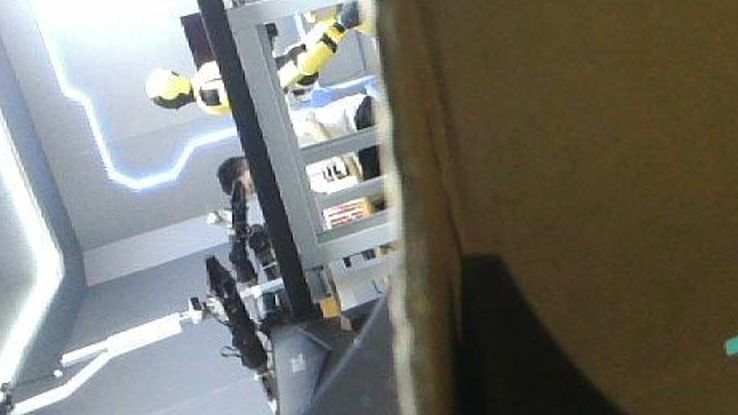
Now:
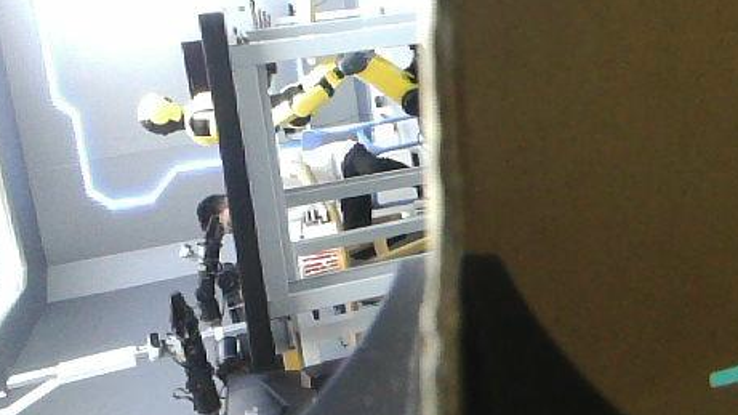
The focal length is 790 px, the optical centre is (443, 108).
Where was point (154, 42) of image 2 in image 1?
[152, 20]
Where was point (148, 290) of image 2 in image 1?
[183, 262]
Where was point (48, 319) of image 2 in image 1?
[91, 300]
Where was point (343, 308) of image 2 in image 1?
[372, 253]
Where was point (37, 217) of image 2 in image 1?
[65, 204]
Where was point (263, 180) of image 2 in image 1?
[278, 139]
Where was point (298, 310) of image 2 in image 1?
[329, 259]
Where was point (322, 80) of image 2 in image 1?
[324, 37]
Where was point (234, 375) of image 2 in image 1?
[276, 328]
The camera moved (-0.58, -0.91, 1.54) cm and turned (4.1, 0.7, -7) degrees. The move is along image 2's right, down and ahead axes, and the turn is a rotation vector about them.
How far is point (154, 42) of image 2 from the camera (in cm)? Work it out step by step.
Match in image 1: (152, 20)
Lens distortion: small
Corrected for the turn = (152, 20) rotated by (-4.1, -0.7, 7) degrees = (153, 41)
Shift in x = 153 - 154 = -1 px, too small to triangulate
Depth ~ 438.9 cm
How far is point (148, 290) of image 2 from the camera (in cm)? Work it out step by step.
Match in image 1: (183, 262)
Lens distortion: small
Corrected for the turn = (183, 262) rotated by (-4.1, -0.7, 7) degrees = (148, 288)
Shift in y = 288 - 290 = -2 px, too small to triangulate
Depth ~ 451.8 cm
